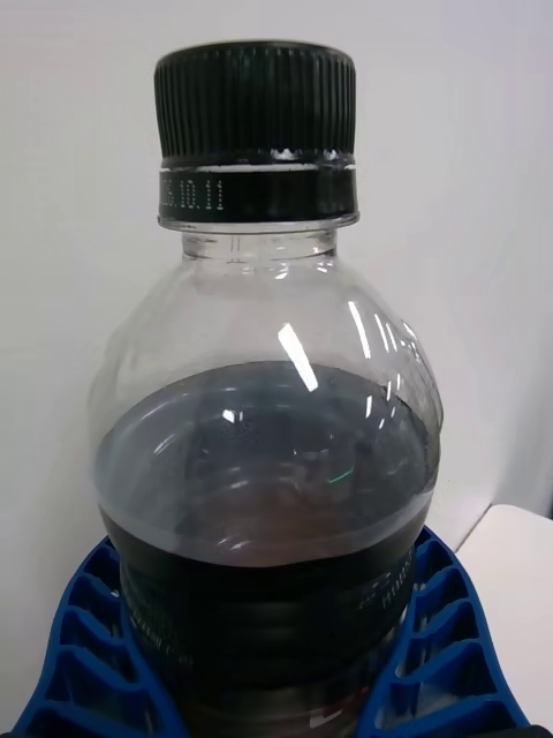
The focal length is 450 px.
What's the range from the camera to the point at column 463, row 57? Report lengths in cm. 27
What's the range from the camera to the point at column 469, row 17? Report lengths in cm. 27
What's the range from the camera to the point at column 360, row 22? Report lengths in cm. 21
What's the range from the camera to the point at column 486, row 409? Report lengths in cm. 49
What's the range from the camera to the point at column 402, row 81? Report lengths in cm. 24
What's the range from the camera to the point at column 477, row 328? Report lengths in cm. 41
